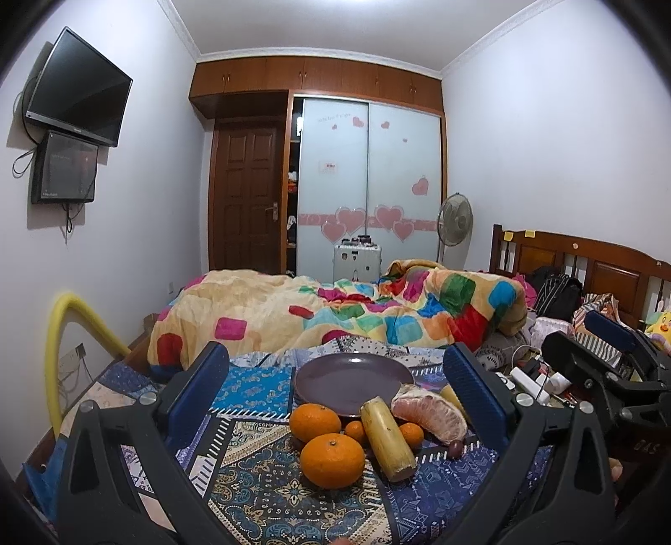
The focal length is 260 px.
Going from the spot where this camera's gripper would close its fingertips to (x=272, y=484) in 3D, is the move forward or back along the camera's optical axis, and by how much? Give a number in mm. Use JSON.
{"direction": "forward", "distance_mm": 65}

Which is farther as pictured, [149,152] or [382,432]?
[149,152]

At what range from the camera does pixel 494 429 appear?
0.06m

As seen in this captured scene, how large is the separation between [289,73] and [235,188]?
1347mm

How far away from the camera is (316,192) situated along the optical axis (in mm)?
2173

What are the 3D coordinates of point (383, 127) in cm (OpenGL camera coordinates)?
(43.4, 132.7, -211.0)

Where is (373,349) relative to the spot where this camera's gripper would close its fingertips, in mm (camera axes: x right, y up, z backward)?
(92, -159, -474)

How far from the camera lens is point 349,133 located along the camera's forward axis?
6.887ft

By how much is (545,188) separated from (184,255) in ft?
9.69

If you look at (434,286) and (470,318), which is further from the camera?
(434,286)

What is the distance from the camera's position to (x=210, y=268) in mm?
2687

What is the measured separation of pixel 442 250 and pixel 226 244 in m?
2.21

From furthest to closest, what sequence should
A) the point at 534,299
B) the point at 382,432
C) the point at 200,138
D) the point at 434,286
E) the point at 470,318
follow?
the point at 200,138 → the point at 534,299 → the point at 434,286 → the point at 470,318 → the point at 382,432

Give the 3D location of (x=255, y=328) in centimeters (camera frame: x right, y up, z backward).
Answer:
(-22.5, -16.0, -67.9)

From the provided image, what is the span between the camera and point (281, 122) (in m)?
2.49

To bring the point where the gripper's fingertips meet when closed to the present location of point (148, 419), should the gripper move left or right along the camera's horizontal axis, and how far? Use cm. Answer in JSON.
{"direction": "left", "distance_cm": 5.5}

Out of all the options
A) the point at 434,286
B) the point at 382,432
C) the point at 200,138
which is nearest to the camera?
the point at 382,432

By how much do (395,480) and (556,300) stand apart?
1130 mm

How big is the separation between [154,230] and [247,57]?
184.2cm

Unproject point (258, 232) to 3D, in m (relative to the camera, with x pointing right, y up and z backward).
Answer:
(-0.839, 0.411, -2.683)

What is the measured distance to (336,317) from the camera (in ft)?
2.72

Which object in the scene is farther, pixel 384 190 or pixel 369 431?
pixel 384 190

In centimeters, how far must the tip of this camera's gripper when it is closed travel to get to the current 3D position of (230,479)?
23.1

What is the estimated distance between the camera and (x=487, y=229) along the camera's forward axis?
1.73m

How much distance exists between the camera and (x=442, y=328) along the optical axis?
0.73 meters

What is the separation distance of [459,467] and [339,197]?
2176 millimetres

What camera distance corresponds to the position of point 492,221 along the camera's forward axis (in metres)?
1.67
